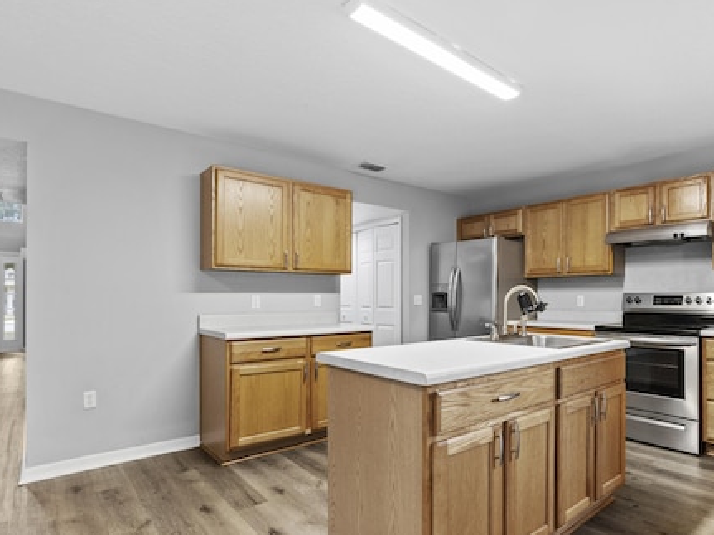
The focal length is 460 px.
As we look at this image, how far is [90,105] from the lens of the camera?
10.8 feet

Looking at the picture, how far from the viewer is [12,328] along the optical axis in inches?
368

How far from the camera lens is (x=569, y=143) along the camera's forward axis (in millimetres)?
3788

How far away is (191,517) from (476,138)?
3.28 metres

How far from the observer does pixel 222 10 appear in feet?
7.24

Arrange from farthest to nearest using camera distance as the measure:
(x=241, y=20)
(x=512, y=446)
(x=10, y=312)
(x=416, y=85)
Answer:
(x=10, y=312) > (x=416, y=85) > (x=241, y=20) > (x=512, y=446)

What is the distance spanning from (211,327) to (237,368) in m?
0.65

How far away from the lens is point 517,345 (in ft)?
7.16

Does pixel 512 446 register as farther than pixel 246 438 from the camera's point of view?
No

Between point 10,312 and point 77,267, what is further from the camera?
point 10,312

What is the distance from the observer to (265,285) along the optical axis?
405cm

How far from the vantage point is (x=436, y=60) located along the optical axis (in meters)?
2.46

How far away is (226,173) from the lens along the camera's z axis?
356cm

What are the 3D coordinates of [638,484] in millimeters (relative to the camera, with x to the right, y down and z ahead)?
(1739, 1337, 2601)

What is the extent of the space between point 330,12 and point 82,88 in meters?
1.78

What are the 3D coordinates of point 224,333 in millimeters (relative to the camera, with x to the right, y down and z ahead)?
(-901, 468, 3272)

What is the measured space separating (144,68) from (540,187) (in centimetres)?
396

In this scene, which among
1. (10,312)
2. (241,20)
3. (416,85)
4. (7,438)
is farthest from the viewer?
(10,312)

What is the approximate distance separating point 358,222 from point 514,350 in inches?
166

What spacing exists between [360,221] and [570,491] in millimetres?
4429

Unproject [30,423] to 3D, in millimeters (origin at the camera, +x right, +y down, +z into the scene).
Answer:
(-2039, 993, 3069)

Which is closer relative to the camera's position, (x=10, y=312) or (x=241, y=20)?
(x=241, y=20)

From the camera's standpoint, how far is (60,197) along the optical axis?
326 centimetres
